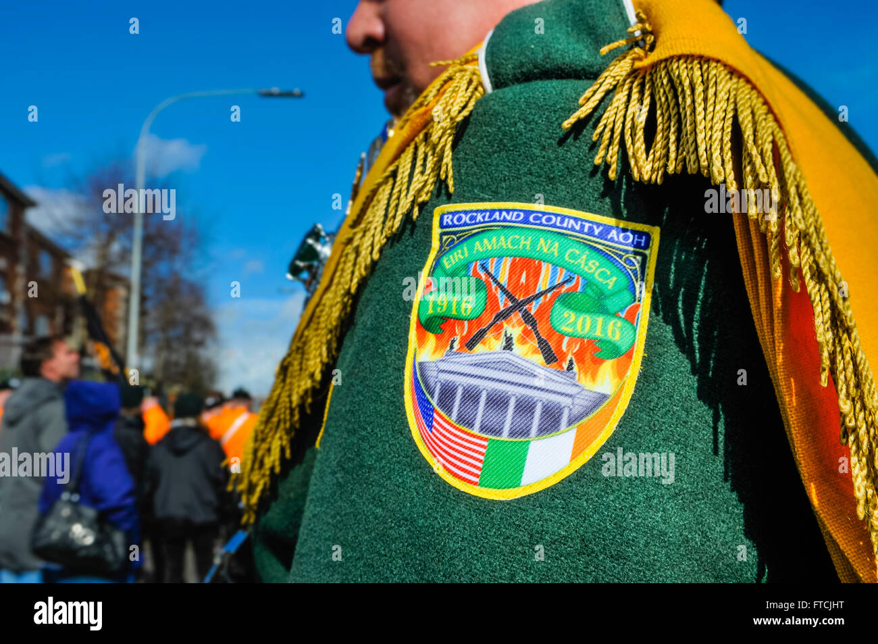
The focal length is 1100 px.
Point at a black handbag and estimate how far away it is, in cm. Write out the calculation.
Pixel: (78, 533)
Opposite edges: (59, 500), (102, 572)
Size in the image = sqrt((102 - 59)^2 + (572 - 500)^2) = 84 px
Real size ≈ 32.0 cm
Depth = focal length * real size / size in the image = 1100 * 32.0 / 84 = 419.0 cm
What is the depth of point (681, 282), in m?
1.408
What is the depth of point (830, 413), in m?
1.322
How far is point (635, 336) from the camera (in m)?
1.395
